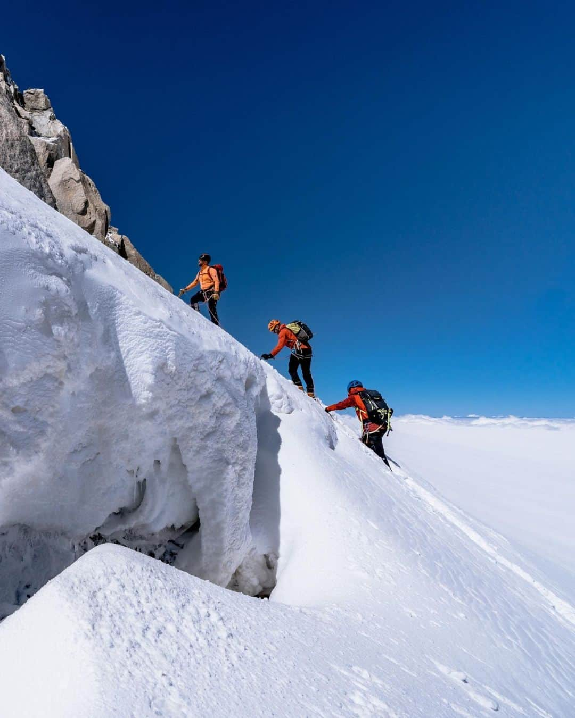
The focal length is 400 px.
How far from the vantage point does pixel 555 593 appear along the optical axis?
7691 mm

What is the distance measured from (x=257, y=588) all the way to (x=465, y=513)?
8.58 m

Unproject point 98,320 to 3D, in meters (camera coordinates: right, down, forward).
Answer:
(-1.43, -0.29, 3.06)

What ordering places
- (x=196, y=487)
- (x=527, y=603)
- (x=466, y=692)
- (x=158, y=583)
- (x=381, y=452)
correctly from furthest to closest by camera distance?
(x=381, y=452) > (x=527, y=603) > (x=196, y=487) > (x=466, y=692) > (x=158, y=583)

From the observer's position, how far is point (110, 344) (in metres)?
3.14

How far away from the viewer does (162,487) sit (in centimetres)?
386

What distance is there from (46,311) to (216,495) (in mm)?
2353

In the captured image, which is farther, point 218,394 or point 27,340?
point 218,394

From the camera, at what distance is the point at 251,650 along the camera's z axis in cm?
236

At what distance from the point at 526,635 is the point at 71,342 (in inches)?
236

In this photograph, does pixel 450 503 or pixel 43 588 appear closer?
pixel 43 588

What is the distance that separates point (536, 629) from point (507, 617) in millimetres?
612

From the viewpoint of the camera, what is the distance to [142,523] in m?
3.82

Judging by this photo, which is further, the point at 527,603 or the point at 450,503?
the point at 450,503

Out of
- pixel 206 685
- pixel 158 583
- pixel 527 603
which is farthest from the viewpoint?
pixel 527 603

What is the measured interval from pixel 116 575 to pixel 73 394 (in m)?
1.28

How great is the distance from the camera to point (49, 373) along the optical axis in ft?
8.93

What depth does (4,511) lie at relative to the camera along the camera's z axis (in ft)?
8.73

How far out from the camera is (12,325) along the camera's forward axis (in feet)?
8.07

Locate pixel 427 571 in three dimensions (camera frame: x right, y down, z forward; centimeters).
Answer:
(170, 257, 488)

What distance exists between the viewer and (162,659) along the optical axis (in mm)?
2014

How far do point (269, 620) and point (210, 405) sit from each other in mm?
1890

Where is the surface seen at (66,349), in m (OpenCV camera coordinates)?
(-1.52, -0.06, 2.77)
